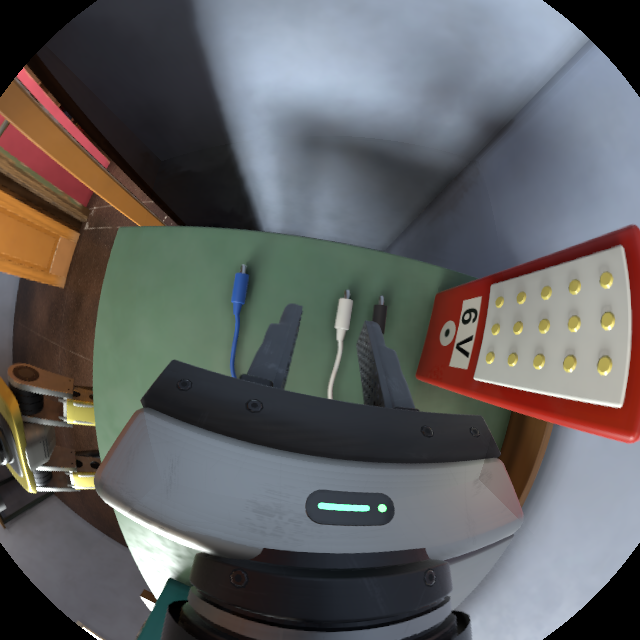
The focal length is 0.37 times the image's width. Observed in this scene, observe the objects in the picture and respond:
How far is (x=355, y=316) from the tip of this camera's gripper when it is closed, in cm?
6.5

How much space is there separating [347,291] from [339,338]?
0.137 feet

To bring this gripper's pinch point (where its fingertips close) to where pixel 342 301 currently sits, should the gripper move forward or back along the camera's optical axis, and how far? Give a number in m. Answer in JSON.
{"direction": "forward", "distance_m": 0.048}

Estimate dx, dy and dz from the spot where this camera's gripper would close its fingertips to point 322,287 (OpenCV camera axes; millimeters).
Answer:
(-5, -33, 59)

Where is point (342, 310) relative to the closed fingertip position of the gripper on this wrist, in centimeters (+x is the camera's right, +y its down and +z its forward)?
(1.2, -1.2, 4.7)

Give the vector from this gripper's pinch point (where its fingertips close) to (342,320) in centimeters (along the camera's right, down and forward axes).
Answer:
(1.2, -0.3, 4.6)

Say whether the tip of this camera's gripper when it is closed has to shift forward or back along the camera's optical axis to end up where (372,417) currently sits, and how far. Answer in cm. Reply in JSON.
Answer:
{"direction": "back", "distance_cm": 9.1}

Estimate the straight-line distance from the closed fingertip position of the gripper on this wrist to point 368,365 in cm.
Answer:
4.3

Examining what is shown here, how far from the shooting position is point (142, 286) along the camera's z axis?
197mm

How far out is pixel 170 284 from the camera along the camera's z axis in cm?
20.0

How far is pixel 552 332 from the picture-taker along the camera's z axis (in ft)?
0.239

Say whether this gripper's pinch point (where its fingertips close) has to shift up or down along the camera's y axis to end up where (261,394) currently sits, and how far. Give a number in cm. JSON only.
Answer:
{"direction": "down", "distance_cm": 1.7}

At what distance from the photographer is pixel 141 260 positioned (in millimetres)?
199

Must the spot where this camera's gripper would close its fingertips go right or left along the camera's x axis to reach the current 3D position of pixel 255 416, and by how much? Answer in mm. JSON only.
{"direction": "left", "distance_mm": 23}

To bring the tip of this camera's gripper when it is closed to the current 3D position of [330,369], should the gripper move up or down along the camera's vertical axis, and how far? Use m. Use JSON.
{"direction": "down", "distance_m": 0.040}

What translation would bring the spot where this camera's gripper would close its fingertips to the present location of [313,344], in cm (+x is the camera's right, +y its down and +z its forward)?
(-1.3, 1.8, 5.5)

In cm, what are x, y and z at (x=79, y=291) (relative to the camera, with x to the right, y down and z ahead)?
(-150.4, -17.8, 90.8)

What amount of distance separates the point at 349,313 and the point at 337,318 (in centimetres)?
1.1

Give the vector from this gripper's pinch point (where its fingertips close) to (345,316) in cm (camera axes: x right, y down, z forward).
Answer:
(1.5, -0.7, 4.6)
